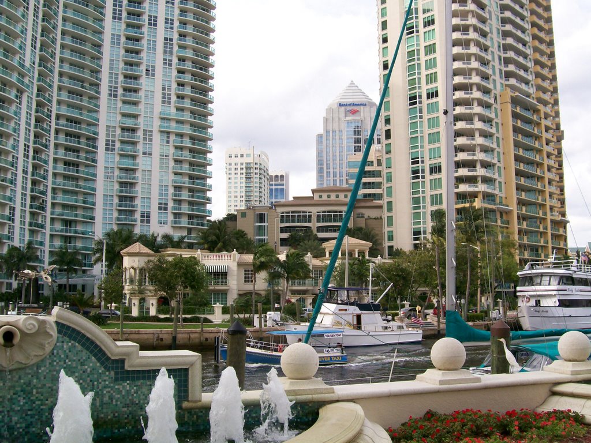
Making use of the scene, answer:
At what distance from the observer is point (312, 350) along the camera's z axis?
30.4 feet

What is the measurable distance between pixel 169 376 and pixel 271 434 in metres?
1.83

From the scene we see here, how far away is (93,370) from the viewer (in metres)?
8.17

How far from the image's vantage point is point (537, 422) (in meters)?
9.13

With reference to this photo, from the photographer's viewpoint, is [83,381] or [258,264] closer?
[83,381]

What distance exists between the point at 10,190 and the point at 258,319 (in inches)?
1947

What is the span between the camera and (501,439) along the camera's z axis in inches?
332

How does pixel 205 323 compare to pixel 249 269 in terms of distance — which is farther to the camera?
pixel 249 269

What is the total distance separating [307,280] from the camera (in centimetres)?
6662

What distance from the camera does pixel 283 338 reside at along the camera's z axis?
3547 cm

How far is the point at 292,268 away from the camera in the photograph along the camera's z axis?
5641 centimetres

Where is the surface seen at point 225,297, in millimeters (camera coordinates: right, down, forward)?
(-7995, 8719, 62188)

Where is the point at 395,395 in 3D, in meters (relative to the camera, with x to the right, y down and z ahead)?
(1.69, 2.95, 9.25)

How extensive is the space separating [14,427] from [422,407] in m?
6.40

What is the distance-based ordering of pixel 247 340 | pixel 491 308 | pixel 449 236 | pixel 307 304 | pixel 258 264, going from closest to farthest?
pixel 449 236 → pixel 247 340 → pixel 491 308 → pixel 258 264 → pixel 307 304

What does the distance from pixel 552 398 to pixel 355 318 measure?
32178mm

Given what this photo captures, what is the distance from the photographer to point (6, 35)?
7750 centimetres

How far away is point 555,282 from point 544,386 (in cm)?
3819

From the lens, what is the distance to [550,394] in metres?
10.7

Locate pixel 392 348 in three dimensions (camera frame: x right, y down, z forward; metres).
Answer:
(7.17, 9.38, 40.22)

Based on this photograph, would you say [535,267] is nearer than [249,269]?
Yes

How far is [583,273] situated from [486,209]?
113ft

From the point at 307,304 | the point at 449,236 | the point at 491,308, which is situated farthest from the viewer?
the point at 307,304
